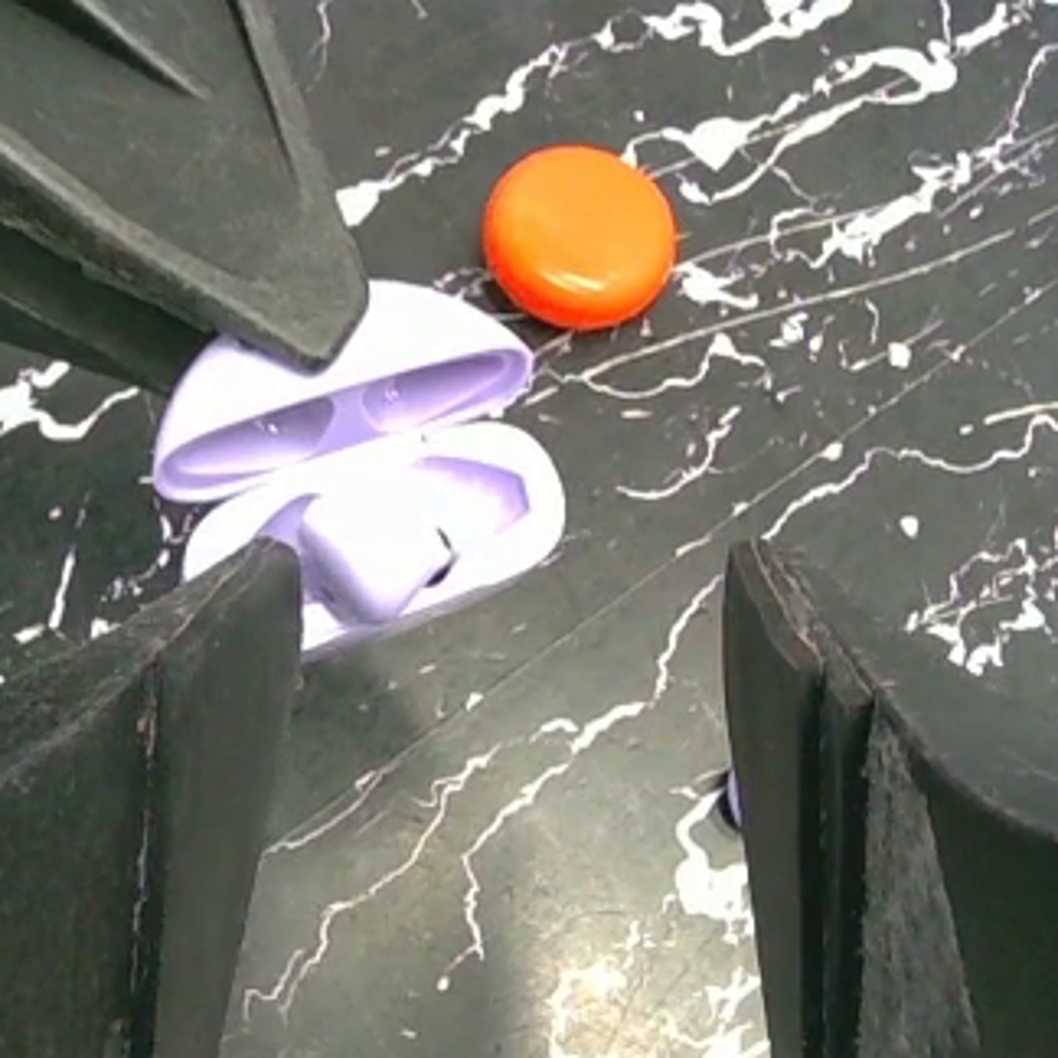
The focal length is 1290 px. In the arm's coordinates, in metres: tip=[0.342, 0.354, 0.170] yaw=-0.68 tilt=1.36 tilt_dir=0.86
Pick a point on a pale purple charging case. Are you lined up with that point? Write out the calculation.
Pale purple charging case: at (370, 468)
Where the gripper would land if lowered vertically: (500, 597)
Gap right in the picture ≈ -0.016 m
Gap up in the picture ≈ 0.012 m
Picture right, in the arm's axes = (cos(yaw), sin(yaw)) = (cos(-0.68), sin(-0.68)) = (0.778, -0.629)
Picture up, in the arm's axes = (-sin(yaw), cos(yaw)) = (0.629, 0.778)
Move = gap right · picture right + gap up · picture up = -0.016 · (0.778, -0.629) + 0.012 · (0.629, 0.778) = (-0.005, 0.019) m
Goal = tip + move = (0.342, 0.354) + (-0.005, 0.019) = (0.337, 0.373) m
Length of the move = √((-0.005)² + 0.019²) = 0.01965 m
Lined up (within 0.02 m)? 0.01965 < 0.02, so yes
